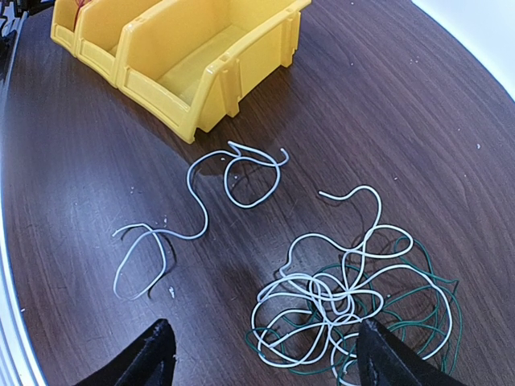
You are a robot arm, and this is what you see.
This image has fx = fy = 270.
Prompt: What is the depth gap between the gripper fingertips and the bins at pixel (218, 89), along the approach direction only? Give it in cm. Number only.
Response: 16.1

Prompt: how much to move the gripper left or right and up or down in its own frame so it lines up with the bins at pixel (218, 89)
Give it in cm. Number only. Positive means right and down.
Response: [-3.7, -7.9]

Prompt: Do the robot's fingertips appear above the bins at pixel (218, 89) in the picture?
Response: no

